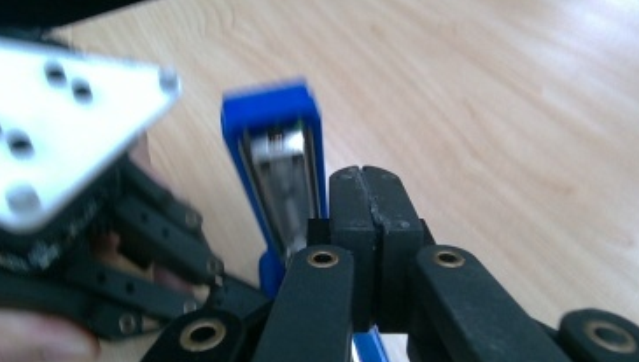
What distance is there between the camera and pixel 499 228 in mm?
221

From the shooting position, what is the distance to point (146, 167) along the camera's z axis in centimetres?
16.6

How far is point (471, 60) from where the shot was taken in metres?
0.31

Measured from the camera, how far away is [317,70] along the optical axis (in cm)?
31.1

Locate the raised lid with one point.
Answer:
(279, 158)

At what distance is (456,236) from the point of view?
0.719 ft

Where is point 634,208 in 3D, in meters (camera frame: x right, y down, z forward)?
(0.191, 0.017, 0.223)

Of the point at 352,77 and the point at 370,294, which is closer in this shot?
the point at 370,294

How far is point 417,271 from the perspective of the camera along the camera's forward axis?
0.07m

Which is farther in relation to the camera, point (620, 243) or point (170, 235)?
point (620, 243)

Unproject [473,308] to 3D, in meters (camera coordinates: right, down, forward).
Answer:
(0.024, 0.020, 0.058)

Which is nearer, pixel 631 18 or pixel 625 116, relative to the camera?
pixel 625 116

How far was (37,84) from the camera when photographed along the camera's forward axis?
9.8cm

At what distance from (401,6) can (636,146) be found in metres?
0.23

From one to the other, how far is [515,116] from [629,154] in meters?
0.08

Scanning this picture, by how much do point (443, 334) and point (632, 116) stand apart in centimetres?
30.2

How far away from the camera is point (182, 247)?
0.521 feet

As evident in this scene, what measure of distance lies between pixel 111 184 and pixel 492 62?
0.29 m
